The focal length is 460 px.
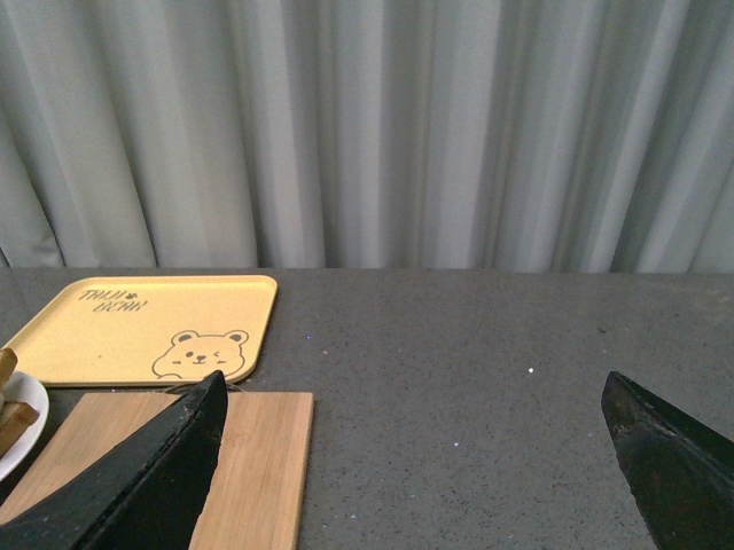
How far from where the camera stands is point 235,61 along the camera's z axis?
0.615 m

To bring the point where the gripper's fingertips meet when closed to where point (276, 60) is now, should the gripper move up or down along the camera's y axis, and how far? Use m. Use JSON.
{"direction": "up", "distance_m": 0.309}

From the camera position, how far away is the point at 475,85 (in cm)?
60.5

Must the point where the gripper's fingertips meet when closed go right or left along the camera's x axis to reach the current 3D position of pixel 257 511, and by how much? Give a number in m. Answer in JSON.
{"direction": "left", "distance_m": 0.094}

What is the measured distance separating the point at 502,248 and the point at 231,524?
58.0 cm

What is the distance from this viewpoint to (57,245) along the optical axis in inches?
29.26

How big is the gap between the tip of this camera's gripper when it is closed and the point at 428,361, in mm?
445

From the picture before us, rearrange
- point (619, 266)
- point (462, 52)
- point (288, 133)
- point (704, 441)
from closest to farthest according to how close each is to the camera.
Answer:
point (704, 441)
point (462, 52)
point (288, 133)
point (619, 266)

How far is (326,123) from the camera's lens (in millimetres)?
666

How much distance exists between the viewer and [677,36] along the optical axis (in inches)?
22.15

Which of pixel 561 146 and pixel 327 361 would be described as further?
pixel 561 146

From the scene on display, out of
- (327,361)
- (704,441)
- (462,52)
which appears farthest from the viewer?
(462,52)

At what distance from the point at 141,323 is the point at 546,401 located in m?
0.510

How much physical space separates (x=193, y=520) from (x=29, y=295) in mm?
755

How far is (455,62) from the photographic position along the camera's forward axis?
604mm

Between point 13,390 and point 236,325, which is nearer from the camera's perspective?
point 13,390

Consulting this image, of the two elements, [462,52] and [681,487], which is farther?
[462,52]

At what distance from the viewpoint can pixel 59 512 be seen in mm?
61

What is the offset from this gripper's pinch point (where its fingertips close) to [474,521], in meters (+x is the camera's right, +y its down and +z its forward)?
(0.078, 0.173, 0.266)

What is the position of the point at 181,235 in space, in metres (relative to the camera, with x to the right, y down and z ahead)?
(-0.294, -0.071, 0.720)

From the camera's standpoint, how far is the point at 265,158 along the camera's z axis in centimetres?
67.0

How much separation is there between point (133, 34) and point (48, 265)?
40.6cm

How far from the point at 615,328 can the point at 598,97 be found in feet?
1.049

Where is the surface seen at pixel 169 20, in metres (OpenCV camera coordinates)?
(-0.240, -0.315, 0.547)

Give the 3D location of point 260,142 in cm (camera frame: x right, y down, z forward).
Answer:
(-15.5, -20.0, 66.0)

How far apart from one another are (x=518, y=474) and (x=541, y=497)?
0.085 ft

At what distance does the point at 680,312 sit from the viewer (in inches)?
24.57
